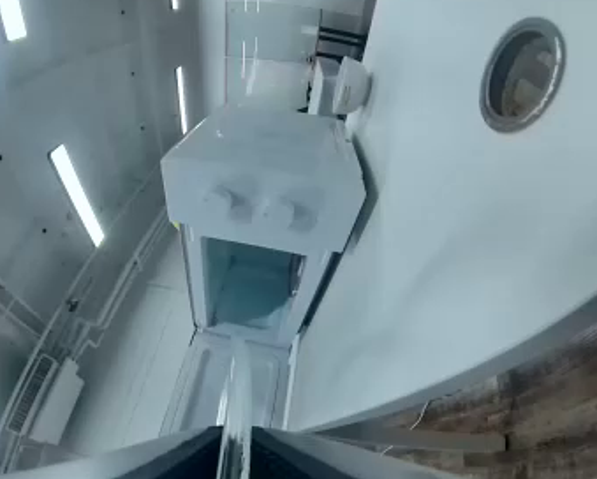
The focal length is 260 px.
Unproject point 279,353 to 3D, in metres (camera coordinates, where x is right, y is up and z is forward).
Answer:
(-0.038, -0.262, 0.583)

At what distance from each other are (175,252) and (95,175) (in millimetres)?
1654

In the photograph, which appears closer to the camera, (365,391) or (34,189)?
(365,391)

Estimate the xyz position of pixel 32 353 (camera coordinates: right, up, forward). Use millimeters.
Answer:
(-2794, -1072, 1752)

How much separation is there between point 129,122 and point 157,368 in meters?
3.68

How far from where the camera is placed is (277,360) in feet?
1.87

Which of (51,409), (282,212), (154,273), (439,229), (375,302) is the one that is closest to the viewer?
(439,229)

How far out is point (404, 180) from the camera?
0.27m

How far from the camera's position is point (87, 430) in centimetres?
197.7

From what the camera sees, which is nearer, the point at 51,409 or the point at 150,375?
the point at 51,409

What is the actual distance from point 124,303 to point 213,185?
3.79 meters

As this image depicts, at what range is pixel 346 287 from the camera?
37.4cm

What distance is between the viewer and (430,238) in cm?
19.6

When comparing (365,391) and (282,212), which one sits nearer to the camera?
(365,391)

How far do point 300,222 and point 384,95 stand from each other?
8.59 inches

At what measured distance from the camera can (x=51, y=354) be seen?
203.6cm

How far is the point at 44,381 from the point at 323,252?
3305 mm

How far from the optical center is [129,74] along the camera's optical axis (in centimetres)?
336.2

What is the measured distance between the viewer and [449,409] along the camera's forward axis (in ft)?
3.11

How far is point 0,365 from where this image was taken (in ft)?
4.78

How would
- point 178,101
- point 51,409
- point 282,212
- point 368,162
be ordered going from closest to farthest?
point 282,212 → point 368,162 → point 51,409 → point 178,101

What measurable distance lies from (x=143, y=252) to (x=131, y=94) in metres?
2.47

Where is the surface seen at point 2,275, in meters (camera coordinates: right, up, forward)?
(-2.980, -0.174, 1.690)
